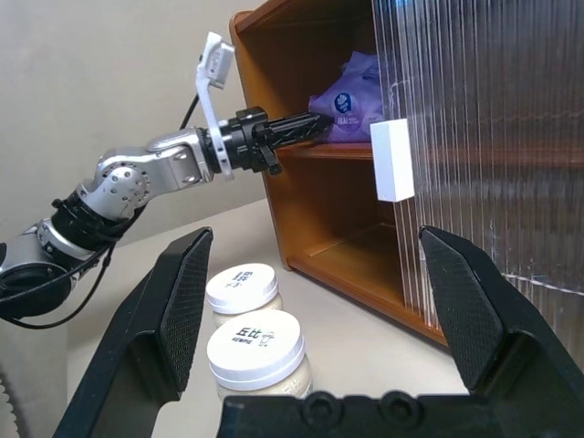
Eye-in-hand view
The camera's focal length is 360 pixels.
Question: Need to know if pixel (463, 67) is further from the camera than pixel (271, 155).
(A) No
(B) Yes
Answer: (A)

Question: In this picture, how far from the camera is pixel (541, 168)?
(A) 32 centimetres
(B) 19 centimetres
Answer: (B)

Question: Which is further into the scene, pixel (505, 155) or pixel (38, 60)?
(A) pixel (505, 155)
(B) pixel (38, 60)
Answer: (B)

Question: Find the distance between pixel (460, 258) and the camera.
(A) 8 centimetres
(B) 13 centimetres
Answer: (A)

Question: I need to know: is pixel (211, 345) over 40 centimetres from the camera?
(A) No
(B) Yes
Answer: (A)

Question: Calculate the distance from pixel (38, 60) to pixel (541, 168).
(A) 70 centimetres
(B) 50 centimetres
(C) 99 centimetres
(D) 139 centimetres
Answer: (C)

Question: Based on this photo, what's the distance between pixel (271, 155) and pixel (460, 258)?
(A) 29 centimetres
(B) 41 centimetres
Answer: (A)

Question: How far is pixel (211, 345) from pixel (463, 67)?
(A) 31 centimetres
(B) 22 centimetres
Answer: (B)

